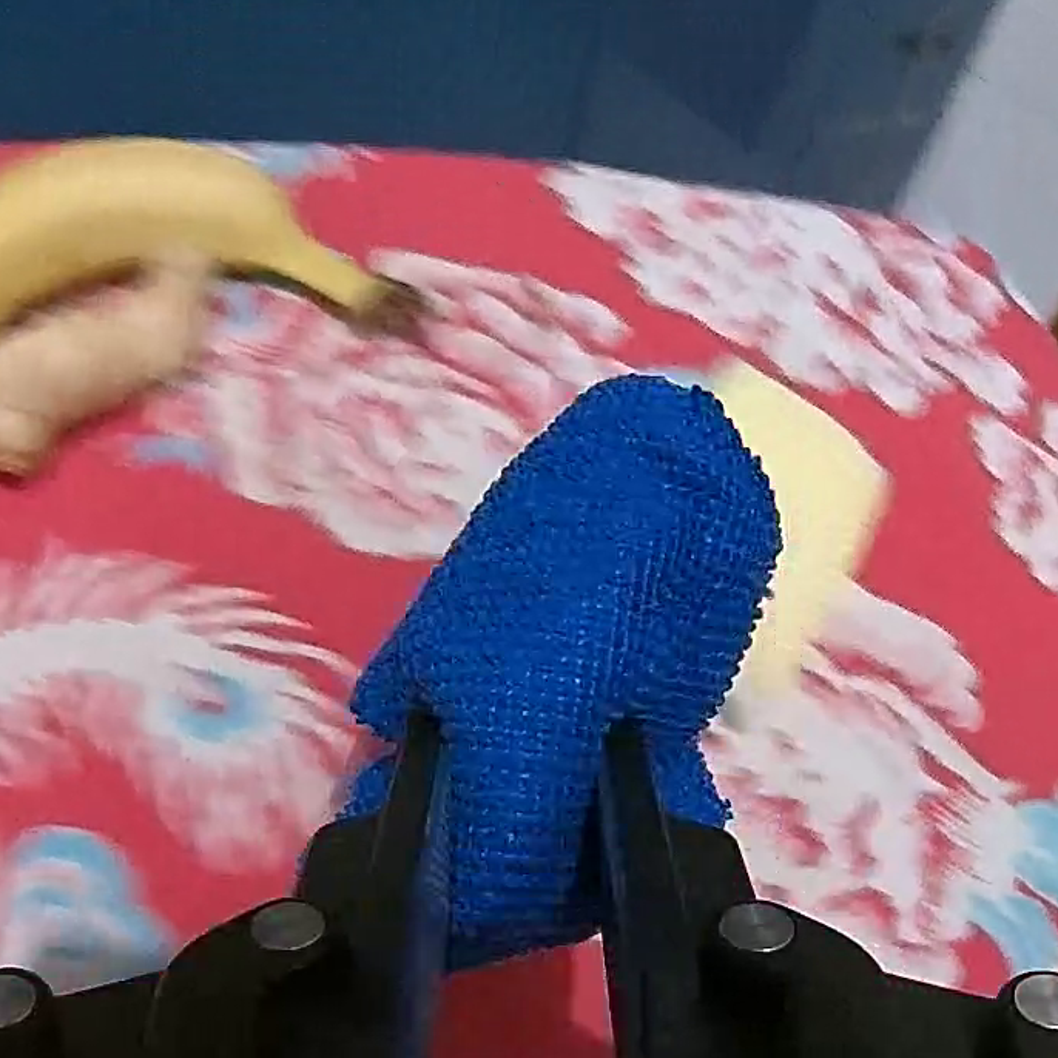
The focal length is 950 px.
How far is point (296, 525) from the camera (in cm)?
21.0
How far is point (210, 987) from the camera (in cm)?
6.5
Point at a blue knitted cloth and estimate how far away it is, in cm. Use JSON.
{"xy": [600, 586], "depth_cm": 11.2}
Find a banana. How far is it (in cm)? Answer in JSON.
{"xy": [87, 210], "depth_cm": 22.4}
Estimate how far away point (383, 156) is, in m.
0.311
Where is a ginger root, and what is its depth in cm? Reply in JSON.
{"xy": [111, 343], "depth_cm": 21.1}
